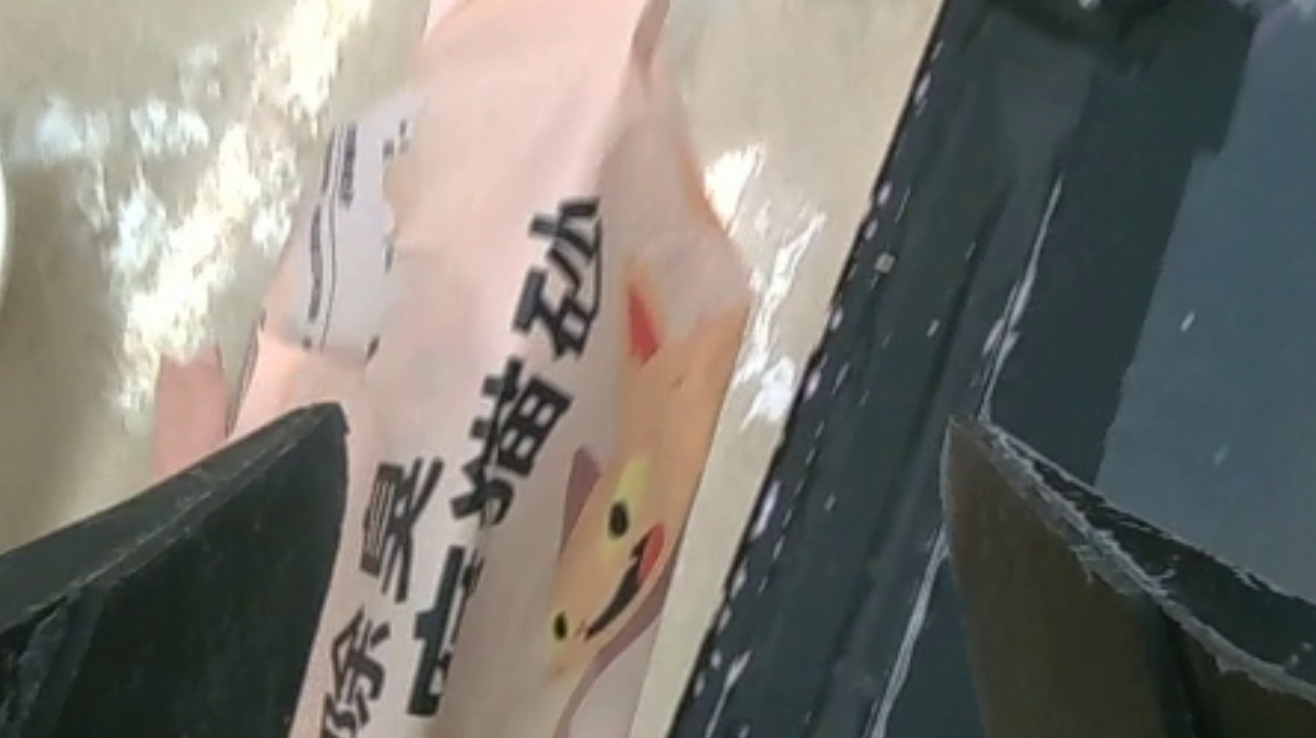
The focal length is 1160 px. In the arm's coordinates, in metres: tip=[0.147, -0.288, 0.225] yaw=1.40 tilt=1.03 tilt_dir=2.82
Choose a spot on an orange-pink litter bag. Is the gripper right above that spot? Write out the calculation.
Orange-pink litter bag: pixel (514, 280)
Going straight down, the gripper lands at: (566, 440)
Error right in the image ≈ -0.012 m
Error up in the image ≈ 0.026 m
Image right, in the arm's axes = (cos(yaw), sin(yaw)) = (cos(1.40), sin(1.40)) = (0.170, 0.985)
Image up, in the arm's axes = (-sin(yaw), cos(yaw)) = (-0.985, 0.170)
Move = error right × image right + error up × image up = -0.012 × (0.170, 0.985) + 0.026 × (-0.985, 0.170) = (-0.028, -0.007) m
Target = tip + move = (0.147, -0.288) + (-0.028, -0.007) = (0.119, -0.295) m
Length of the move = √((-0.028)² + (-0.007)²) = 0.029 m
Lined up (within 0.02 m)? 0.029 ≥ 0.02, so no
